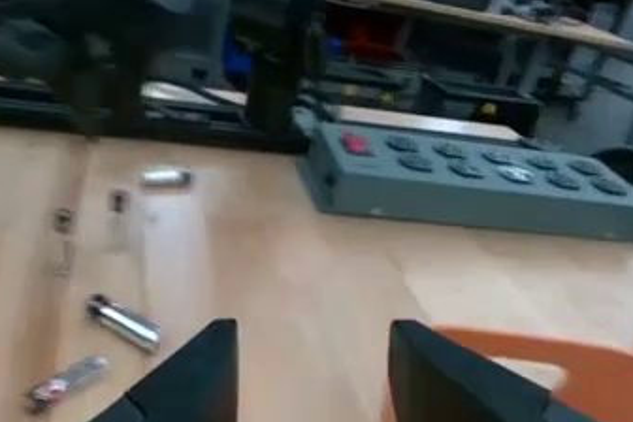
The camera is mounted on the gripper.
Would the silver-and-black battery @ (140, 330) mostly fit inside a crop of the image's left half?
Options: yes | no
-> yes
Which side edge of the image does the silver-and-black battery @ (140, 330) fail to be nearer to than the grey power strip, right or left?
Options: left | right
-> right
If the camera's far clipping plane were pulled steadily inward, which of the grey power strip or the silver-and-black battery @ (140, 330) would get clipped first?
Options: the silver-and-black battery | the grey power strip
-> the grey power strip
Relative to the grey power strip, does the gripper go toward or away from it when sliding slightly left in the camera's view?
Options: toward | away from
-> away from
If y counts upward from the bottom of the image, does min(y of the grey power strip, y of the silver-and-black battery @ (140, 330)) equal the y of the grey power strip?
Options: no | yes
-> no
